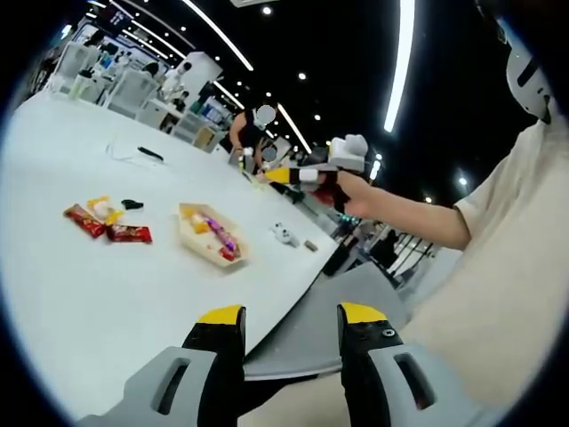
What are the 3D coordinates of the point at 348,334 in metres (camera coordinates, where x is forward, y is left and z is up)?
(0.073, -0.028, -0.054)

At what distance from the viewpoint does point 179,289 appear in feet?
0.800

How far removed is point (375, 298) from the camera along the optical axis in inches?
13.96

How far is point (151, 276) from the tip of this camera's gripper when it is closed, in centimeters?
22.8

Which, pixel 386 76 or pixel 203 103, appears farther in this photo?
pixel 203 103

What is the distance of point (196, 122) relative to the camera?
2678 millimetres

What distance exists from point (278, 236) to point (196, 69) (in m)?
5.458

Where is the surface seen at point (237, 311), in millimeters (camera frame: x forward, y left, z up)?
(95, 28, -53)

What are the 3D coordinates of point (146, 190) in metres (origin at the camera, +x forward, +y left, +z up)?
(0.372, 0.354, 0.067)

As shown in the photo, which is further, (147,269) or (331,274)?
(331,274)

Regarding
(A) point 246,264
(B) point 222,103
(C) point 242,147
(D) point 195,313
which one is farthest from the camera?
(B) point 222,103

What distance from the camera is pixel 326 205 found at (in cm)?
39.3

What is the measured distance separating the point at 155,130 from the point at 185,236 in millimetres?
941

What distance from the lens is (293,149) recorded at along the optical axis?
16.924 ft

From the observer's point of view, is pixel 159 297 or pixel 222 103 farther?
pixel 222 103

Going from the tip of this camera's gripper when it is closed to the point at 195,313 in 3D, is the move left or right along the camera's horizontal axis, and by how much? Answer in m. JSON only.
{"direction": "left", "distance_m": 0.135}

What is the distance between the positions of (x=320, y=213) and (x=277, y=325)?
15.465 feet

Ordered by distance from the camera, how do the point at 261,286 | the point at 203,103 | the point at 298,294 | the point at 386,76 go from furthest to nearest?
the point at 203,103 → the point at 386,76 → the point at 298,294 → the point at 261,286

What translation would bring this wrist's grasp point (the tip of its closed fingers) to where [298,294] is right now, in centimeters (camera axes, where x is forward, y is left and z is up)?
(37.3, -3.1, -16.5)

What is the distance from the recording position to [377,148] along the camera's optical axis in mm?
3747

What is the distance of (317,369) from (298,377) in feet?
0.103

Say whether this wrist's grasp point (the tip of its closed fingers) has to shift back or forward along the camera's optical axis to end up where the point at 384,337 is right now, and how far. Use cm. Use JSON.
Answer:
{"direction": "back", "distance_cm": 6.0}

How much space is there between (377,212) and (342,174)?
92 mm

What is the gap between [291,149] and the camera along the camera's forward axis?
5154 millimetres

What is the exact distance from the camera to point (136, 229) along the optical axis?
0.820 ft

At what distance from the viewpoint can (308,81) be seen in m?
3.230

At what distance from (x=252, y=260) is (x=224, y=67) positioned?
20.025 ft
